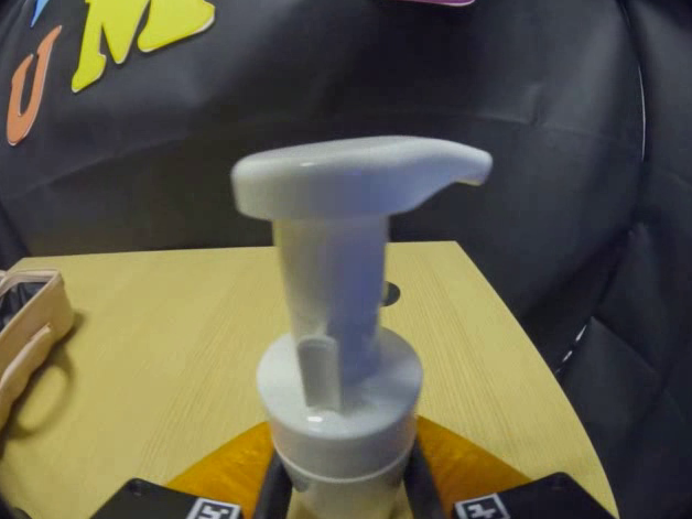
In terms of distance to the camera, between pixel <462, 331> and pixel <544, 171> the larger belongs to pixel <544, 171>.
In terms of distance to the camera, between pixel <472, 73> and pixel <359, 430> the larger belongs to pixel <472, 73>.
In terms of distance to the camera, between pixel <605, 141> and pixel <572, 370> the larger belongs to pixel <572, 370>.
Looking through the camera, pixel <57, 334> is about 31.0 cm away.
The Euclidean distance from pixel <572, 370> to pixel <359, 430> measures 85.7 cm.
